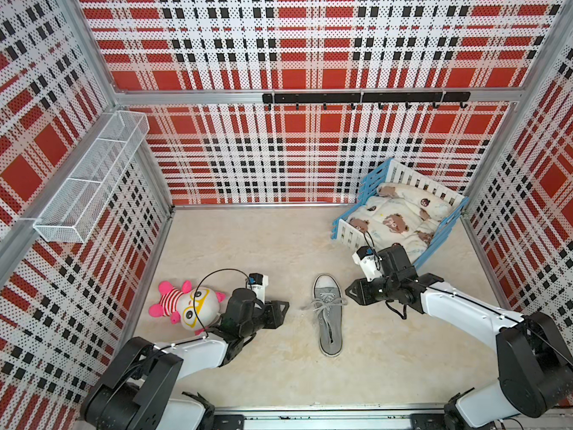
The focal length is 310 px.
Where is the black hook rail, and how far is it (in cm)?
(296, 97), 89.3 cm
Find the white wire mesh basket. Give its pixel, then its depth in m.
(70, 215), 0.698 m
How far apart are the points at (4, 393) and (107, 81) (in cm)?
77.4
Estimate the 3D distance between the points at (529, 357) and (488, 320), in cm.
7.2
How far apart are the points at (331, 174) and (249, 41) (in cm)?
52.9
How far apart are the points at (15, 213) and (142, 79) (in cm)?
49.7
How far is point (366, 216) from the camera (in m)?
1.085
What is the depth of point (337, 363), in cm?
85.8
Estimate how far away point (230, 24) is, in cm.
78.6
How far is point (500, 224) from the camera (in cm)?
106.3
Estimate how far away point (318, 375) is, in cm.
83.6
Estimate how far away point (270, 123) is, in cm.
101.3
